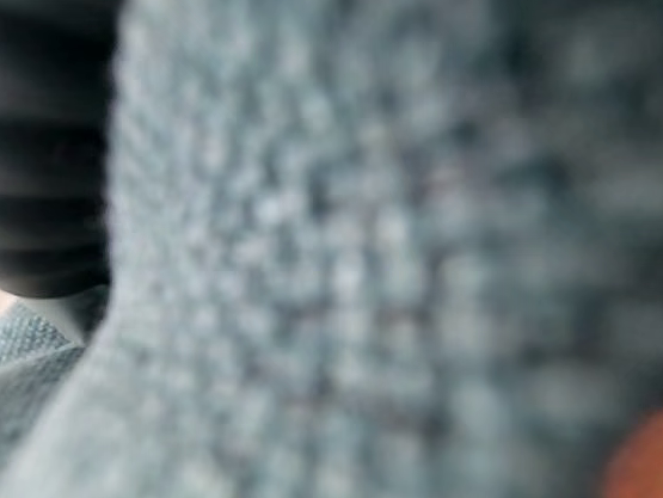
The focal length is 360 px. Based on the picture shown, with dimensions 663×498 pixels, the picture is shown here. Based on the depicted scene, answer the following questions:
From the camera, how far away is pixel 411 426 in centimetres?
7.0

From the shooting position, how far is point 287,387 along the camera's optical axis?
0.249 ft

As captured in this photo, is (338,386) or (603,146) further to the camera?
(338,386)

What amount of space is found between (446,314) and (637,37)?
1.93 inches

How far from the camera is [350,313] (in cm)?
7.6

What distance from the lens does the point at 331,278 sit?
0.254ft

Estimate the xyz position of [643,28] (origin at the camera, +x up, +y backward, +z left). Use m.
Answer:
(0.027, -0.048, -0.038)

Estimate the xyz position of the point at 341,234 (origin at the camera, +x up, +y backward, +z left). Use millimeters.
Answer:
(3, -67, -2)

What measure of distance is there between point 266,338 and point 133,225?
2.6 cm

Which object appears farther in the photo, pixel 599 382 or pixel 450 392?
pixel 450 392

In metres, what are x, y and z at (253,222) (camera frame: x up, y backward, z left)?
(0.003, -0.042, 0.009)

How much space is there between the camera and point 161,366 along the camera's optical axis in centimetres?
4.3

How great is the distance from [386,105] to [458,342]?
0.151 feet

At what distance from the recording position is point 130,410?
0.043m

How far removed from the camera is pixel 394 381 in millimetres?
73

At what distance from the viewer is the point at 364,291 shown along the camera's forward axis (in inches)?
2.96

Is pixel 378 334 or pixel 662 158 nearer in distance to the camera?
pixel 662 158

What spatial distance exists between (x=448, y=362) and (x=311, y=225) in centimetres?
3.9

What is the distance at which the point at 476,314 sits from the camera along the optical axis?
2.82 inches

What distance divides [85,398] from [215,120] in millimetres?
43
